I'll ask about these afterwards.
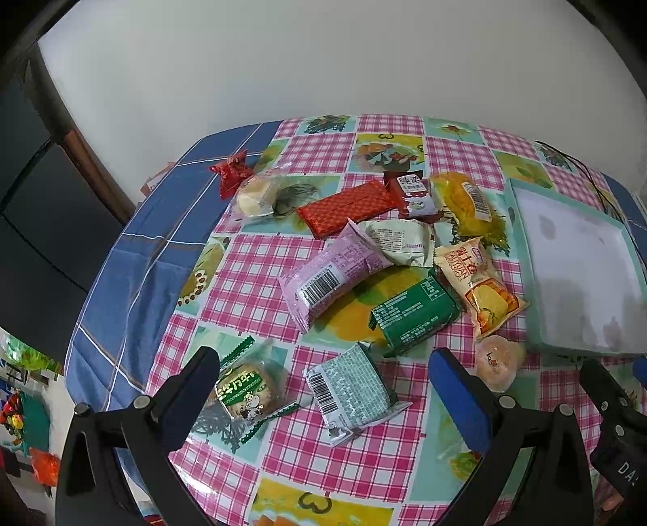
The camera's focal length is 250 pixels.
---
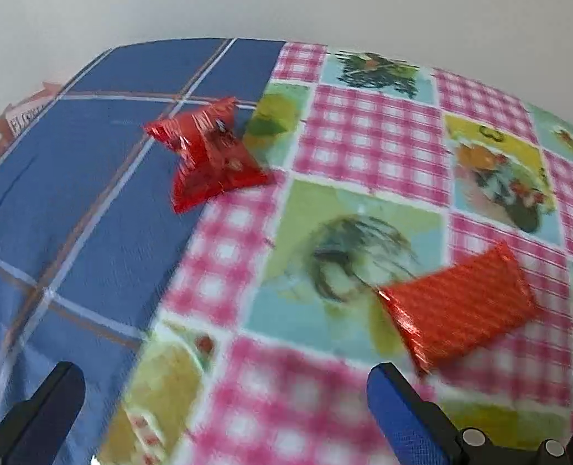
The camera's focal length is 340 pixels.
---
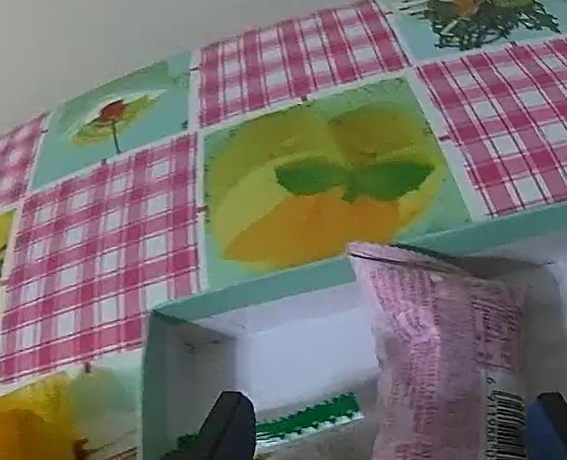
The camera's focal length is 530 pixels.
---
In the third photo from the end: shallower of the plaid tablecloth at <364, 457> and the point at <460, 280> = plaid tablecloth at <364, 457>
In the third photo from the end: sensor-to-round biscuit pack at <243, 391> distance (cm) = 18.5
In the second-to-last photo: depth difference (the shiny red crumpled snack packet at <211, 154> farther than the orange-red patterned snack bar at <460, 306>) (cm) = 3.3
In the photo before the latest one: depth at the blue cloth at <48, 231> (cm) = 22.3
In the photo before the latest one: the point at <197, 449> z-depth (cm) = 14.5
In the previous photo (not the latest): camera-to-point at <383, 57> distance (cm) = 34.0
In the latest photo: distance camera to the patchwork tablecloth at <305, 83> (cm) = 28.2
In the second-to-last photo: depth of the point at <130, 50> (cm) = 40.7
